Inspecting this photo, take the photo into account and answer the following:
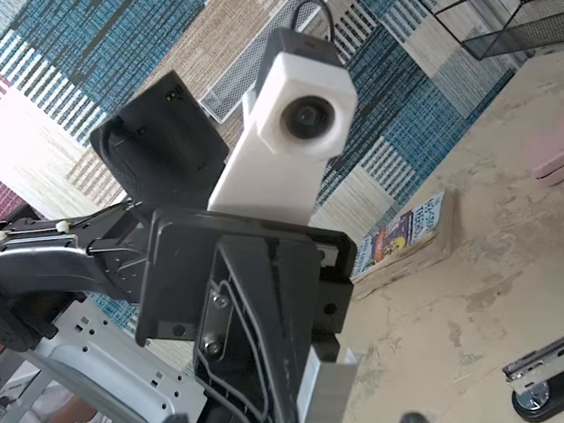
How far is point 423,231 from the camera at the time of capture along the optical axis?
58.8 centimetres

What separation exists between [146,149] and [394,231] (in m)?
0.530

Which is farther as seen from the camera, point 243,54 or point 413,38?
point 413,38

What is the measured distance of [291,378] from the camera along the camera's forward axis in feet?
0.452

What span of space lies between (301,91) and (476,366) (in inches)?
14.98

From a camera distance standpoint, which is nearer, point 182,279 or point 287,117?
point 287,117

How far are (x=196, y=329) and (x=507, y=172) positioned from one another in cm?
53.6

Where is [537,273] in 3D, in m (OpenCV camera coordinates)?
(0.269, 0.061, 0.433)

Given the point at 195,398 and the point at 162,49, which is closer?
the point at 195,398

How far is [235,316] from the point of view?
176 mm

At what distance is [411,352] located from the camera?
1.680 ft

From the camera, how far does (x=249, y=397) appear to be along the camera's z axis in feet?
0.539

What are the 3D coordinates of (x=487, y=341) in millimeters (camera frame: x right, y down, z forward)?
(213, 126, 430)

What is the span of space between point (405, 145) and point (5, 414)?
0.975 meters

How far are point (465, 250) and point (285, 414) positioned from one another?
487 millimetres

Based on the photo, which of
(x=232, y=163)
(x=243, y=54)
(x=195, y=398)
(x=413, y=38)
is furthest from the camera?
(x=413, y=38)

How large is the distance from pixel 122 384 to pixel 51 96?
0.508m

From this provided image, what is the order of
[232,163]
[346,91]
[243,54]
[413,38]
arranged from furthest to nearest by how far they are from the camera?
[413,38]
[243,54]
[232,163]
[346,91]

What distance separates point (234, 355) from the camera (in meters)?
0.181

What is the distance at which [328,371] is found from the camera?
0.120 m

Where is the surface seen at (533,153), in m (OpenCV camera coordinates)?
(0.314, -0.068, 0.510)

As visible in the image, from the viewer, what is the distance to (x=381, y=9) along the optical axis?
0.779 metres

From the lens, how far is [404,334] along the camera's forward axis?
1.782ft
